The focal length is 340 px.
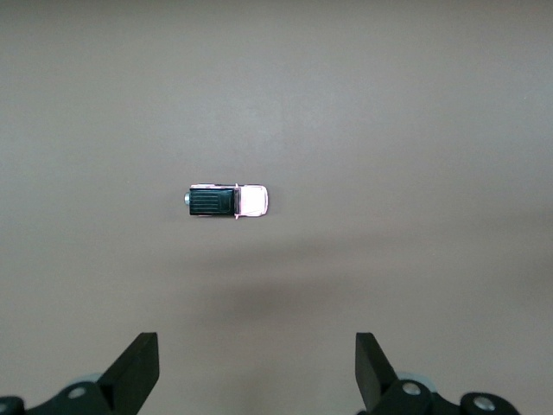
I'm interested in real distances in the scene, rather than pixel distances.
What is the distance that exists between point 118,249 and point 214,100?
0.301 m

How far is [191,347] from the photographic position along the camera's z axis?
59.6cm

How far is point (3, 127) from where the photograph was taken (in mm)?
545

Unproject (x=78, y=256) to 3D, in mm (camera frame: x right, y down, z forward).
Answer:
(-347, 78, 573)

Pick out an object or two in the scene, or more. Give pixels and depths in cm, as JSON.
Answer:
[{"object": "pink jeep", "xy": [228, 201], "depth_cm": 53.0}]

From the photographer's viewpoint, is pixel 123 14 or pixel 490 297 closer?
pixel 123 14

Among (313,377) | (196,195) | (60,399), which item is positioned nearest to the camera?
(60,399)

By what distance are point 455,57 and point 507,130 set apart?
0.153 metres

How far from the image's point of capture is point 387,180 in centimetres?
57.1

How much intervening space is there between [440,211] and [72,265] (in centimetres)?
64.5

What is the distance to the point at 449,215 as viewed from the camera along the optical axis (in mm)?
581

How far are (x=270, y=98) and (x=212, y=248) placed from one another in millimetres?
270

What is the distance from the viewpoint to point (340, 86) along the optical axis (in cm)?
55.1

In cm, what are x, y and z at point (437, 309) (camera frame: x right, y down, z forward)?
(28.6, 17.8, 60.0)

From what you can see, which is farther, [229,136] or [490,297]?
[490,297]

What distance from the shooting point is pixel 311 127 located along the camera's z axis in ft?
1.831

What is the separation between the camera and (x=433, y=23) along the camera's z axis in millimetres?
544

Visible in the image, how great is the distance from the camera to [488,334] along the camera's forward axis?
1.993 feet
